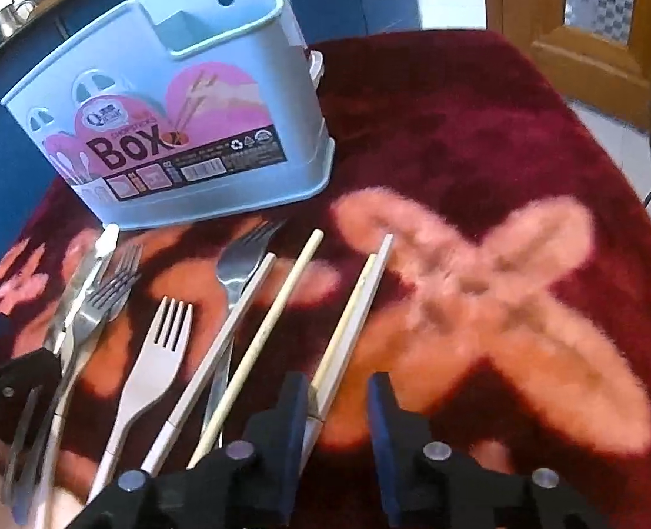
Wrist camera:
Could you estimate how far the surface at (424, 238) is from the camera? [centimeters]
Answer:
Estimated at 17 cm.
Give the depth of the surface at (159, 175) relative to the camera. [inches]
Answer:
8 in.
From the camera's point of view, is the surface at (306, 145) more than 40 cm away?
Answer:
no
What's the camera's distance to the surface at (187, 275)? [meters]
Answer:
It's 0.19 m away.
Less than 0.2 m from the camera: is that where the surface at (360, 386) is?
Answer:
yes
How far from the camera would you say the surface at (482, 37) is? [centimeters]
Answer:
It's 32 cm away.
